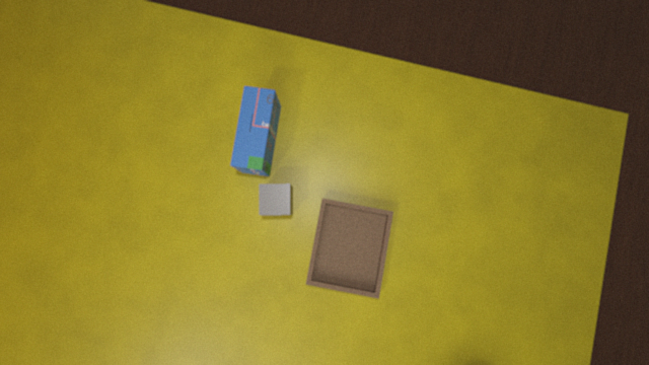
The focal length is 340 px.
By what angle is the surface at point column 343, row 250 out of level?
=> 0 degrees
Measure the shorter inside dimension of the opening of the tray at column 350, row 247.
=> 3.6 inches
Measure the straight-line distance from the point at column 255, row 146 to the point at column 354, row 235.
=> 7.4 inches
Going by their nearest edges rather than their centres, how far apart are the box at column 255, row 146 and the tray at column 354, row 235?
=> 3.3 inches
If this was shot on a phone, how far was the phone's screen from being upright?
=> 84 degrees
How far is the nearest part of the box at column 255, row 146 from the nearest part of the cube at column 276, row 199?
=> 0.6 inches
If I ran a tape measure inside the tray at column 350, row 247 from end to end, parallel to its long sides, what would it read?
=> 4.3 inches
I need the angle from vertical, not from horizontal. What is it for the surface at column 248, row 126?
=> 90 degrees
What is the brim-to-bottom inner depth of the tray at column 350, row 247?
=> 0.5 inches
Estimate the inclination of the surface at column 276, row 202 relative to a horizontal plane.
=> 0 degrees
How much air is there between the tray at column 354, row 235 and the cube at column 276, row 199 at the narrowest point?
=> 1.5 inches
